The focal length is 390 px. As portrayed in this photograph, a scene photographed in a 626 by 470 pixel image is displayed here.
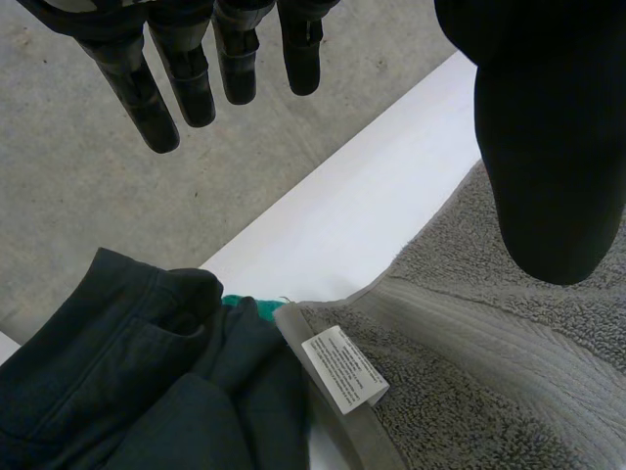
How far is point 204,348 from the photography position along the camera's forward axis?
0.249 meters

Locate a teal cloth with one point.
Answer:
[266, 310]

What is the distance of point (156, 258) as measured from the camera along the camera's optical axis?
651mm

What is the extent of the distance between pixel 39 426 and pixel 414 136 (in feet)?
1.633

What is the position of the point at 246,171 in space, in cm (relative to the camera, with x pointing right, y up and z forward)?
(-11.8, 11.7, 67.6)

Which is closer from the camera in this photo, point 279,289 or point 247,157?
point 279,289

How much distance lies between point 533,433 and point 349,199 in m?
0.356

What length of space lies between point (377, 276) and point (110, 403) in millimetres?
212

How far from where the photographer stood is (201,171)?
0.648m

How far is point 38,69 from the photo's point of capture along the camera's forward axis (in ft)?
1.766

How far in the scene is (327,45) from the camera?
2.233ft

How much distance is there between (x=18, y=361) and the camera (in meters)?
0.201

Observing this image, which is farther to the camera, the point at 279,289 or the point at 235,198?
the point at 235,198

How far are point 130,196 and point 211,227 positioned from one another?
0.139 meters

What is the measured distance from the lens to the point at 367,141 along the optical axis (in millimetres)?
651

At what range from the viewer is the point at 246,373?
23.8cm

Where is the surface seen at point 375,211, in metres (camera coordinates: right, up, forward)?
(0.067, 0.029, 0.424)

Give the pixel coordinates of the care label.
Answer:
[342, 367]

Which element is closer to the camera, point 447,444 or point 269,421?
point 447,444
